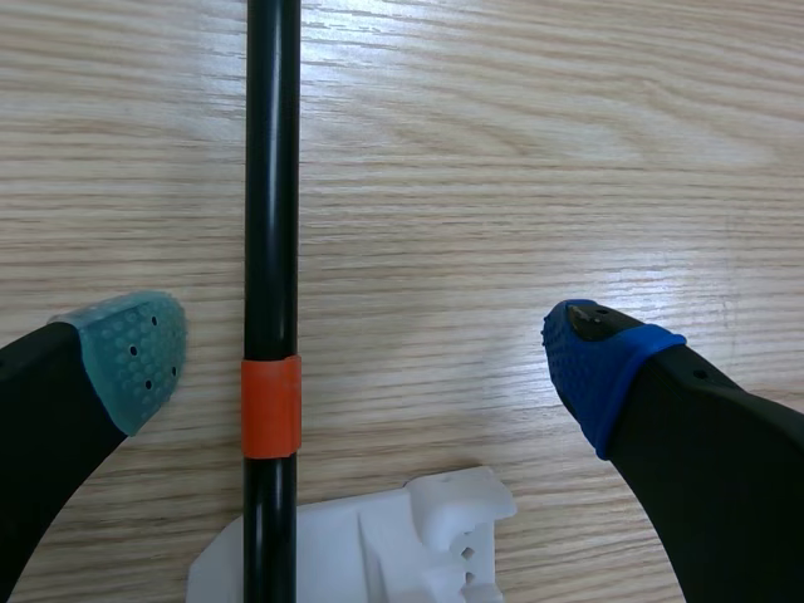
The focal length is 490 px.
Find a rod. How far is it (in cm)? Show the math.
Pixel: (273, 189)
Endpoints: (245, 301), (297, 301)
Size in pixels = 297 - 245 = 52 px
Real size ≈ 1.1 cm
Depth = focal length * real size / size in pixels = 490 * 1.1 / 52 = 10.4 cm
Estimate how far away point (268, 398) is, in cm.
10.4
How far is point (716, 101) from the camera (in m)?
0.167
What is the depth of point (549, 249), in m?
0.155
